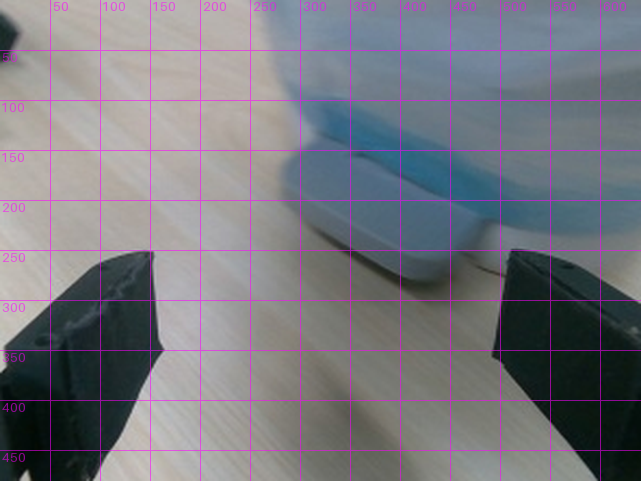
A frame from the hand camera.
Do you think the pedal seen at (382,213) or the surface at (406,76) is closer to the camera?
the surface at (406,76)
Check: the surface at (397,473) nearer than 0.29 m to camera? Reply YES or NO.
YES
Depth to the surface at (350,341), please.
0.159 m
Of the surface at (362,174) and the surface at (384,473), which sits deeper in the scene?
the surface at (362,174)
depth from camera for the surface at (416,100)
0.128 m
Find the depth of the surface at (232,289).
0.169 m
